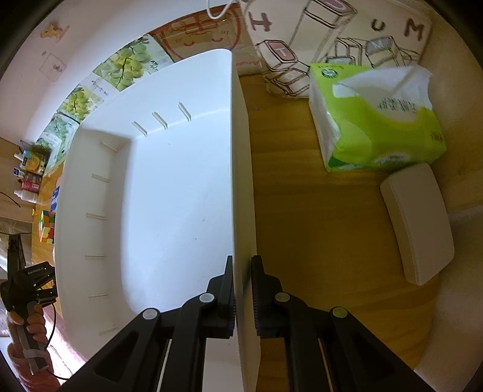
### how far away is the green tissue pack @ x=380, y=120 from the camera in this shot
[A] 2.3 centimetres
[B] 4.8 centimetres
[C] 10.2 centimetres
C

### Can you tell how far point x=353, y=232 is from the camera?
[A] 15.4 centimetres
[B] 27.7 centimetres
A

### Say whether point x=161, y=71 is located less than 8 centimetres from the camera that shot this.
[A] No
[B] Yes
A

